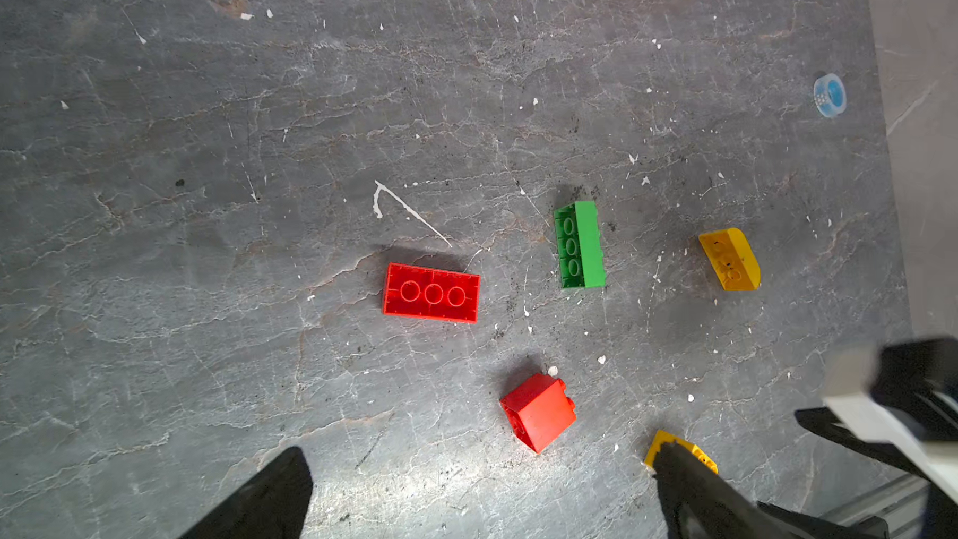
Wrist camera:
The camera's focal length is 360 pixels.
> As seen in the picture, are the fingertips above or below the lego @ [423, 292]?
Below
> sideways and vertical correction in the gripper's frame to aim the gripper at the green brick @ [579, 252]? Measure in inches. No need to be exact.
Right by 3 in, down by 1 in
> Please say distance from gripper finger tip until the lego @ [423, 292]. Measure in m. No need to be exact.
0.15 m
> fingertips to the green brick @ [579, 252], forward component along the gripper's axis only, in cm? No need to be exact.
20 cm
